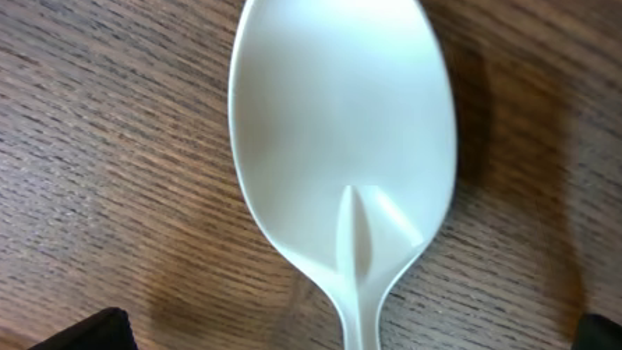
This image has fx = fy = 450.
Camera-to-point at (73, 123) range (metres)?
approx. 0.090 m
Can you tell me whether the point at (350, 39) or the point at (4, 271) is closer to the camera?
the point at (350, 39)
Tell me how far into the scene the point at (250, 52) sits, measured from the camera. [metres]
approx. 0.070 m
